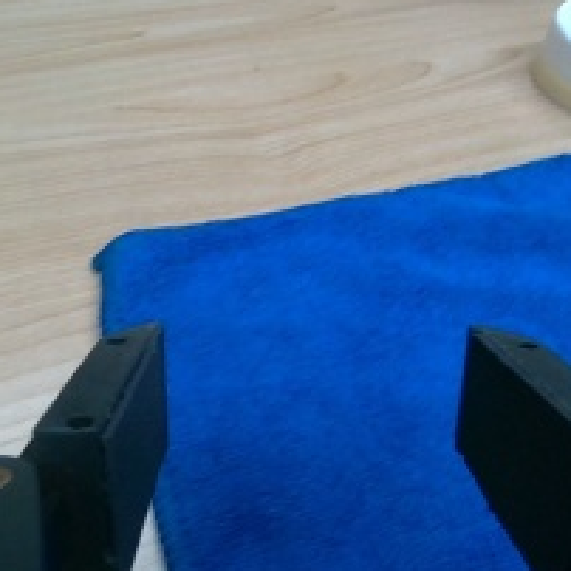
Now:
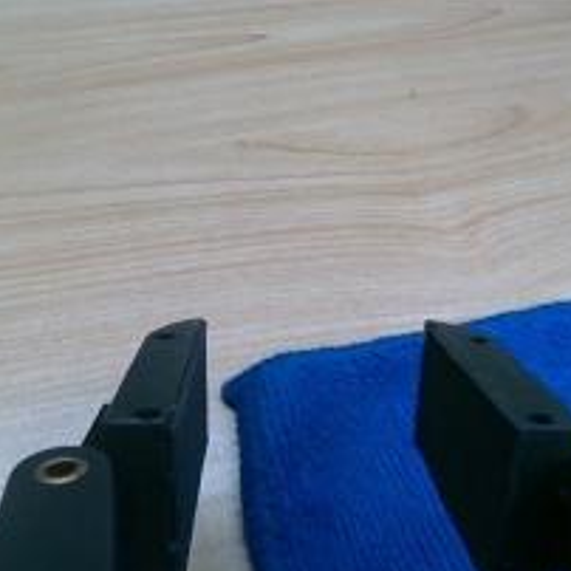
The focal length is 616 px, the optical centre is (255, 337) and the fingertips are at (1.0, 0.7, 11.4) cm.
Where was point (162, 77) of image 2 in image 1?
[58, 65]
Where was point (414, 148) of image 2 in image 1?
[253, 105]
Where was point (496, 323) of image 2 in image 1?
[299, 211]
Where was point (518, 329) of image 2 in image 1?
[315, 214]
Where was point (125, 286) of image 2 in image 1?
[24, 204]
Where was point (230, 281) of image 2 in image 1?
[103, 197]
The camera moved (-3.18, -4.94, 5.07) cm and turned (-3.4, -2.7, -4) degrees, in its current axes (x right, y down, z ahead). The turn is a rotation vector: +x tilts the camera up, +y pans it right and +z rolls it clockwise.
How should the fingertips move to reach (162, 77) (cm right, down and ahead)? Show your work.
Same point in image 1: (58, 65)
Lens distortion: small
Corrected for the turn = (58, 65) rotated by (3.4, 2.7, 4) degrees = (105, 12)
Disparity in y = 12 - 77 = -65 px
Pixels from centre = 12 - 337 = -325 px
Depth = (focal length × move down - pixels from centre × move ahead) / disparity = (616 × (-4.94) - (-325) × 5.07) / (-65) = (-3043.04 - (-1647.75)) / (-65) = -1395.29 / (-65) = 21.5 cm
Right of the camera = (x - centre x) × depth / focal length = (162 - 255) × 21.5 / 616 = -3.2 cm
Down from the camera = (y - centre y) × depth / focal length = (77 - 337) × 21.5 / 616 = -9.1 cm
Offset = (right, down, depth) - fingertips = (-3.2, -9.1, 21.5) - (1.0, 0.7, 11.4) = (-4.2, -9.8, 10.1) cm
Between the fingers? no
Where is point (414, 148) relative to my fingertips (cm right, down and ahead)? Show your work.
Same point in image 1: (253, 105)
Lens distortion: small
Corrected for the turn = (253, 105) rotated by (3.4, 2.7, 4) degrees = (300, 63)
Disparity in x = 300 - 414 = -114 px
Pixels from centre = 300 - 255 = 45 px
Depth = (focal length × move right - pixels from centre × move ahead) / disparity = (616 × (-3.18) - 45 × 5.07) / (-114) = (-1958.88 - 228.15) / (-114) = -2187.03 / (-114) = 19.2 cm
Right of the camera = (x - centre x) × depth / focal length = (414 - 255) × 19.2 / 616 = 5.0 cm
Down from the camera = (y - centre y) × depth / focal length = (148 - 337) × 19.2 / 616 = -5.9 cm
Offset = (right, down, depth) - fingertips = (5.0, -5.9, 19.2) - (1.0, 0.7, 11.4) = (4.0, -6.6, 7.8) cm
Between the fingers? no
